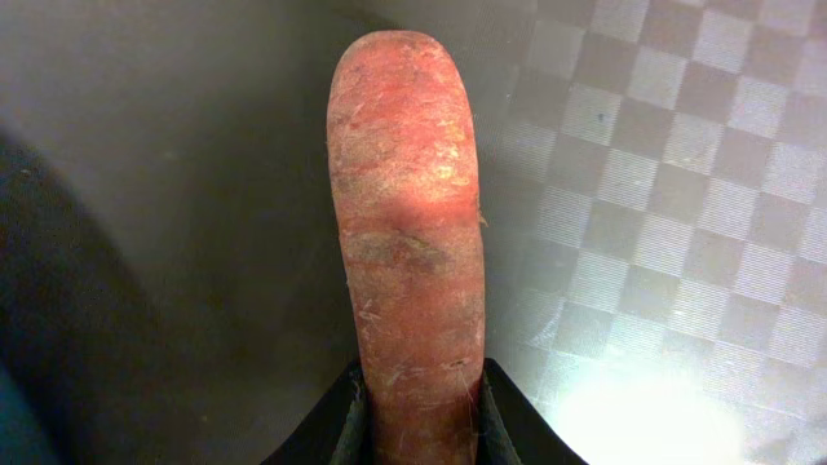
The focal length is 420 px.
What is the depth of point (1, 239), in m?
0.099
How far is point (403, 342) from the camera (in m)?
0.077
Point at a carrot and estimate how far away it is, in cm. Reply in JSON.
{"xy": [401, 128], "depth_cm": 7.2}
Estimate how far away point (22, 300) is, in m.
0.099
